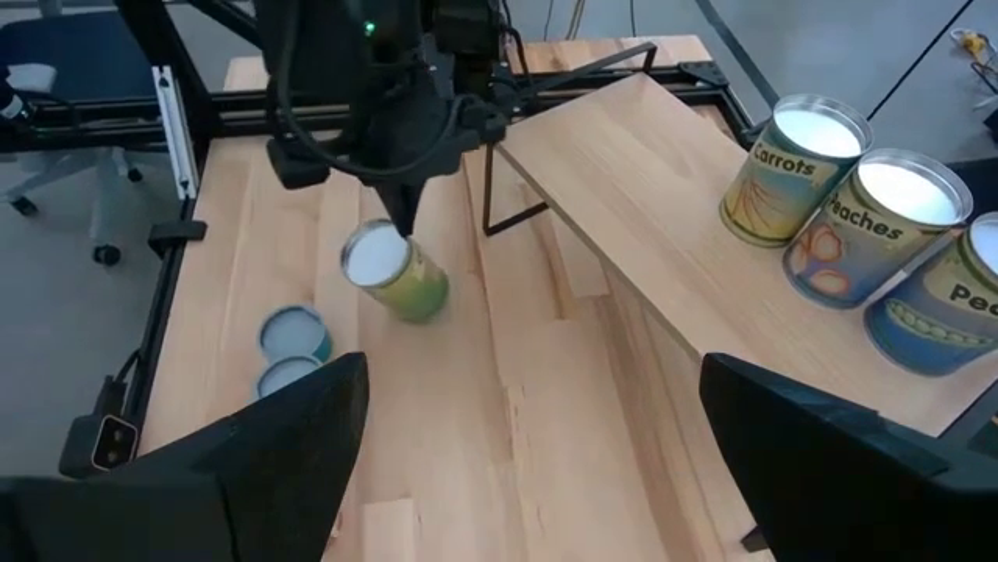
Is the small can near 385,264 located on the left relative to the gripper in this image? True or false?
True.
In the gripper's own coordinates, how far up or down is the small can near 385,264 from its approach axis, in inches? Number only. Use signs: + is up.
-3.3
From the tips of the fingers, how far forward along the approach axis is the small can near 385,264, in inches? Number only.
13.0
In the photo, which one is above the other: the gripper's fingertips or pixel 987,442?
The gripper's fingertips.
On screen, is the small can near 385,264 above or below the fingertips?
Above.
